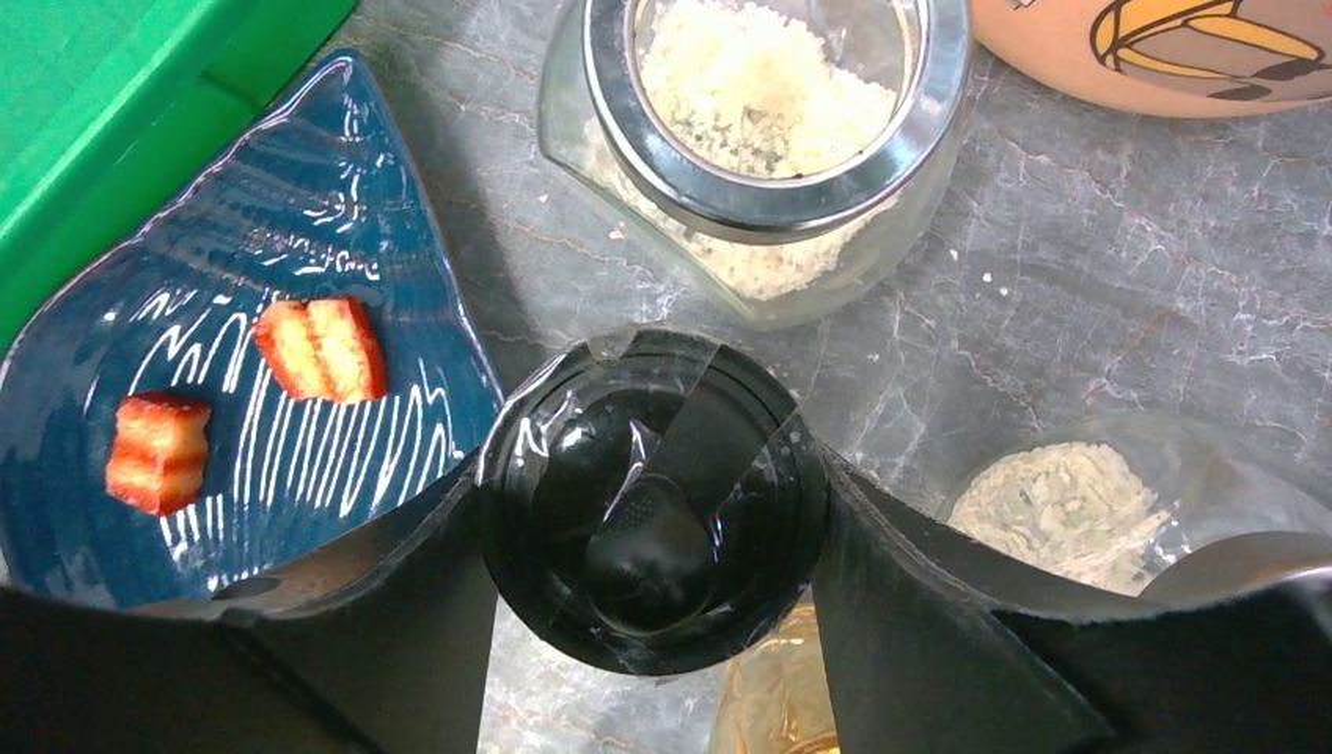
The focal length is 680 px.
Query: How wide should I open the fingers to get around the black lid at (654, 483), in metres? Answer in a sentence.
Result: The real width of the black lid at (654, 483) is roughly 0.059 m.
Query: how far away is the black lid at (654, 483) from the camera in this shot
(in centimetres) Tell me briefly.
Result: The depth of the black lid at (654, 483) is 11.0 cm.
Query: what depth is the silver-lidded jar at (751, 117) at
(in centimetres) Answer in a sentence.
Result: From where the picture was taken, the silver-lidded jar at (751, 117) is about 20.4 cm away.
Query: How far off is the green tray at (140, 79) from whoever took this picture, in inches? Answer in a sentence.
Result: Seen from the camera, the green tray at (140, 79) lies at a depth of 6.4 in.
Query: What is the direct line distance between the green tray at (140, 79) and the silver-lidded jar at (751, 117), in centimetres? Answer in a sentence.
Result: The green tray at (140, 79) and the silver-lidded jar at (751, 117) sit about 15.8 cm from each other.
